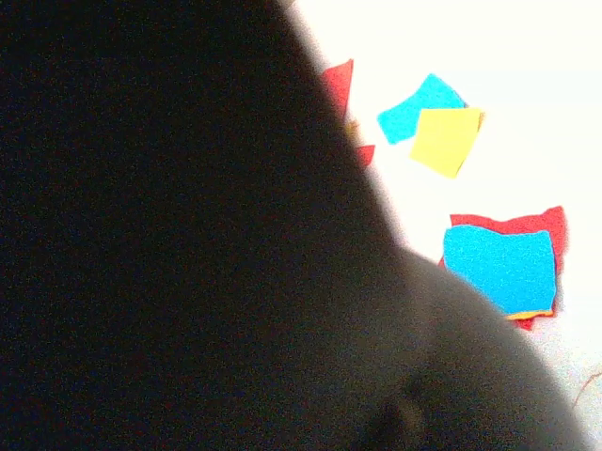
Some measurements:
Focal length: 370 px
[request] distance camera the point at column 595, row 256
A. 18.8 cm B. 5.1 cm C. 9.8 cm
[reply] A
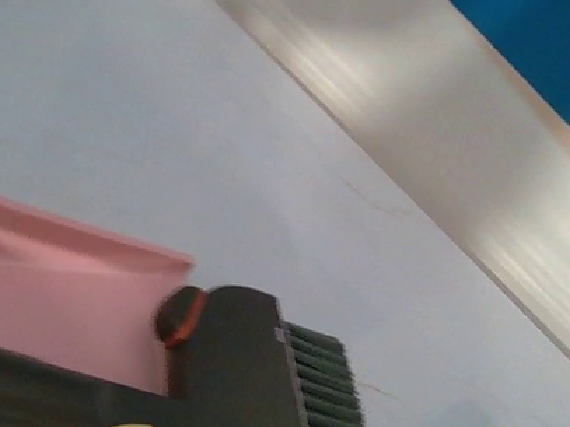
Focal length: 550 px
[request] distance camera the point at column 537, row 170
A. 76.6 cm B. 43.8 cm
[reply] B
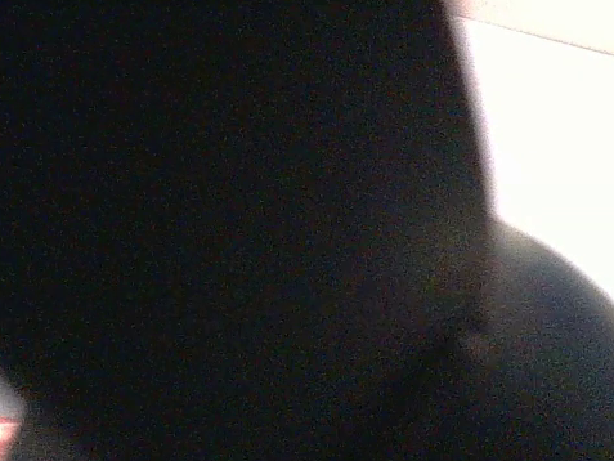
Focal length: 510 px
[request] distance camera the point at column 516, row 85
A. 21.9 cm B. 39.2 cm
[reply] B
